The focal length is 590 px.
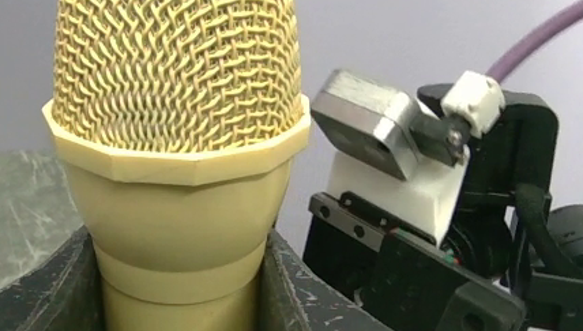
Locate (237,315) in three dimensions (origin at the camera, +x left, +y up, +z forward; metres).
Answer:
(0.011, -0.031, 0.122)

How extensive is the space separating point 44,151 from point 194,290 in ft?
2.683

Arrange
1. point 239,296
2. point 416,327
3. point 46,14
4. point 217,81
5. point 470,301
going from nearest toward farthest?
point 217,81, point 239,296, point 470,301, point 416,327, point 46,14

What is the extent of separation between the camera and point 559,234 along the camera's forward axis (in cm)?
32.8

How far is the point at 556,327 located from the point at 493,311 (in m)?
0.099

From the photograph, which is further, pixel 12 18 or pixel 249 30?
pixel 12 18

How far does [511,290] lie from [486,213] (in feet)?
0.137

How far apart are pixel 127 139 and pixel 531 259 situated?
10.48 inches

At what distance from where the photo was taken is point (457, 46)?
720 mm

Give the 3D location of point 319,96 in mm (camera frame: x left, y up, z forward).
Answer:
(-11, 29, 253)

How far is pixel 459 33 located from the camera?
71.9 cm

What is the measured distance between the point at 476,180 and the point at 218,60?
242 millimetres

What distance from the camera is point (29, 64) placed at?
738 millimetres

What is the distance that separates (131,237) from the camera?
0.102 m

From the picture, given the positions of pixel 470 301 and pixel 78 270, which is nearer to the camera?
pixel 78 270

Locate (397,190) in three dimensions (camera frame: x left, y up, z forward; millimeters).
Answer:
(-45, -11, 266)

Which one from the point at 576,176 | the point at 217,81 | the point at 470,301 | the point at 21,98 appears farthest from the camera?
the point at 21,98

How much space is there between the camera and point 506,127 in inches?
11.95

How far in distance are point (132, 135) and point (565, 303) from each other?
0.270 meters

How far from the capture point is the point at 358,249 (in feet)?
0.937

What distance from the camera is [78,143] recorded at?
93 millimetres

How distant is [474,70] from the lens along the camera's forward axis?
712mm
